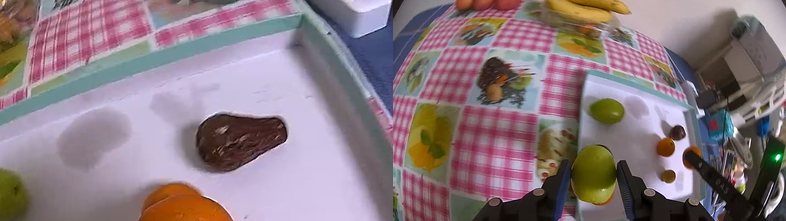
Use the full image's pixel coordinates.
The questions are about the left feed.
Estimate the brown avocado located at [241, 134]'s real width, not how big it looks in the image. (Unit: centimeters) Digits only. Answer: 3.0
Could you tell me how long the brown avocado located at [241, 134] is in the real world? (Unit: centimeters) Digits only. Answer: 5.0
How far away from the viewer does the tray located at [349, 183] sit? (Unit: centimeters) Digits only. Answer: 18.2
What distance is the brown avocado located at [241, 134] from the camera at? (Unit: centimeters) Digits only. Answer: 18.0
